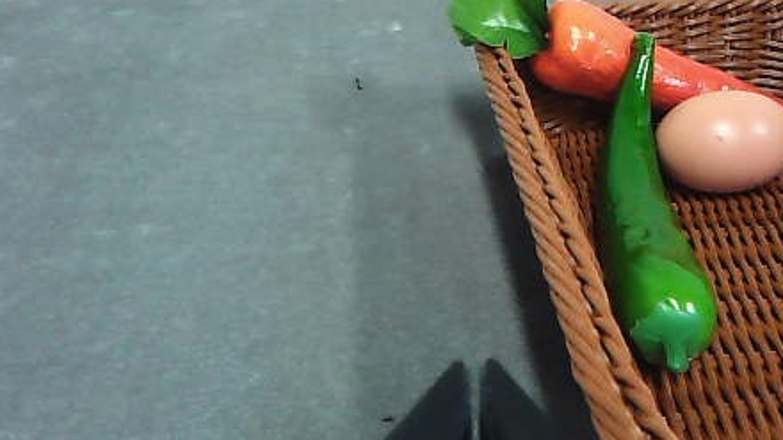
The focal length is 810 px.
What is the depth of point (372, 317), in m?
0.31
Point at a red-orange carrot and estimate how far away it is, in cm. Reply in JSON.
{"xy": [588, 54], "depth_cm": 36.6}
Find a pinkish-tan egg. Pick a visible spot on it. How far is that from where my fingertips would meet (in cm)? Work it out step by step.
Where the fingertips would meet: at (482, 382), depth ≈ 12.3 cm
Pinkish-tan egg: at (725, 141), depth ≈ 33.6 cm
Forward = object depth − fingertip depth = 33.6 − 12.3 = 21.3 cm
Right of the fingertips ≈ 10.2 cm
Down from the fingertips ≈ -4.9 cm
Straight-line distance = √(forward² + right² + down²) = √(21.3² + 10.2² + (-4.9)²) = 24.1 cm
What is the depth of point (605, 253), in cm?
29.3
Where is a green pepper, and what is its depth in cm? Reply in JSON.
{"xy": [662, 294], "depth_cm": 25.1}
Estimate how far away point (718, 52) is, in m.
0.42
